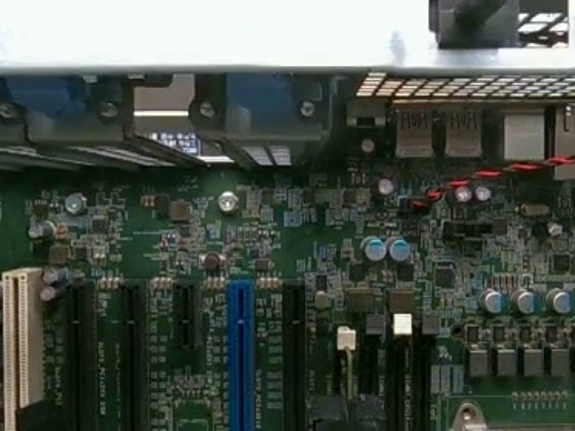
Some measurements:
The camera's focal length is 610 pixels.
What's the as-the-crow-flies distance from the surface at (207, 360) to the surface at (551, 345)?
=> Approx. 0.134 meters.
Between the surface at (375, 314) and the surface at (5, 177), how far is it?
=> Approx. 0.150 meters.
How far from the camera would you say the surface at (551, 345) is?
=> Approx. 0.234 meters.
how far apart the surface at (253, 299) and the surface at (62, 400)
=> Approx. 0.084 meters.
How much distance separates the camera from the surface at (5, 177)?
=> Approx. 0.236 meters.
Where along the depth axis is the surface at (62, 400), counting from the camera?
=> Approx. 0.236 meters.
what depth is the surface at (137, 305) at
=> Approx. 0.227 meters.
